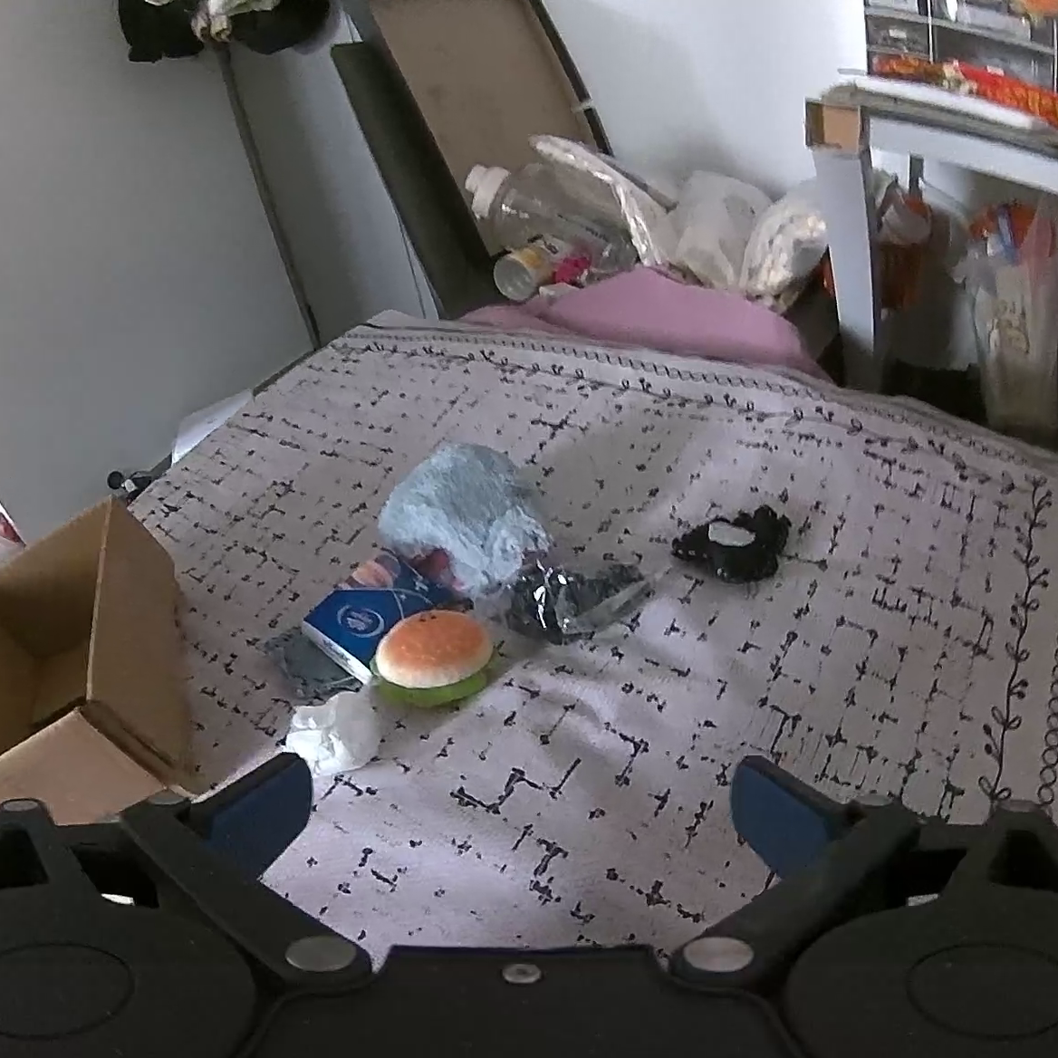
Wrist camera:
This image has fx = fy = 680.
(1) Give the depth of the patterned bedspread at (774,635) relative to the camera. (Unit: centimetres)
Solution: 32.7 cm
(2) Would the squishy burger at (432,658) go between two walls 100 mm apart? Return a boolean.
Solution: true
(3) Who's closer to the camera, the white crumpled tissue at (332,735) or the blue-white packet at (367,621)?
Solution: the white crumpled tissue
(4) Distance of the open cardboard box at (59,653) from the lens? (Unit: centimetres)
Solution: 44.6 cm
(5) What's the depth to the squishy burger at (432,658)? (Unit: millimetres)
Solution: 335 mm
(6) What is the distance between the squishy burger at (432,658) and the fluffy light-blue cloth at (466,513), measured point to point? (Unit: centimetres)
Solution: 8.2 cm
